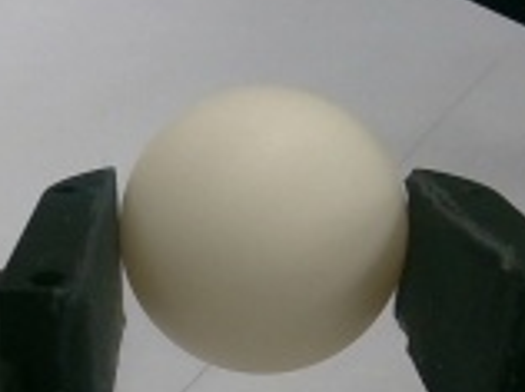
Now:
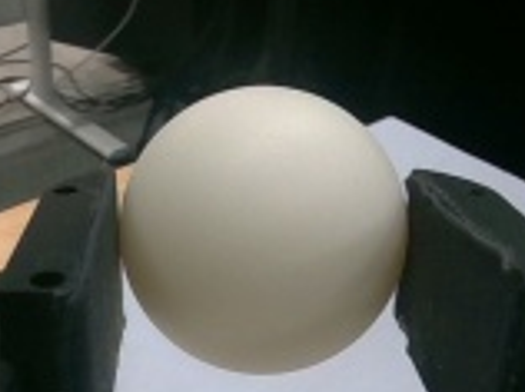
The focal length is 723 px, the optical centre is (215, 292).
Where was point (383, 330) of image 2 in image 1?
[139, 96]
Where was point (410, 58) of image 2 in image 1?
out of view
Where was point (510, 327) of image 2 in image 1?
on the gripper
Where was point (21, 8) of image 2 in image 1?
out of view
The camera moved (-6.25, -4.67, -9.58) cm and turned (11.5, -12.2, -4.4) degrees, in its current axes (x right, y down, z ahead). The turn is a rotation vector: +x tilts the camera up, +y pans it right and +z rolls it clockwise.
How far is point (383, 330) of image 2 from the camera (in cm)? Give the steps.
In image 1: (139, 96)
Lens distortion: small
Without the rotation = (139, 96) rotated by (-11.5, 12.2, 4.4) degrees = (303, 247)
Disparity in y = 247 − 330 = -83 px
Pixels from centre = 247 − 292 = -45 px
Depth = (focal length × move down − pixels from centre × move ahead) / disparity = (723 × (-4.67) − (-45) × (-9.58)) / (-83) = (-3376.41 − 431.1) / (-83) = -3807.51 / (-83) = 45.9 cm
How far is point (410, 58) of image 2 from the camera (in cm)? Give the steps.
In image 1: out of view, so can't triangulate
Estimated depth ≈ 147.7 cm
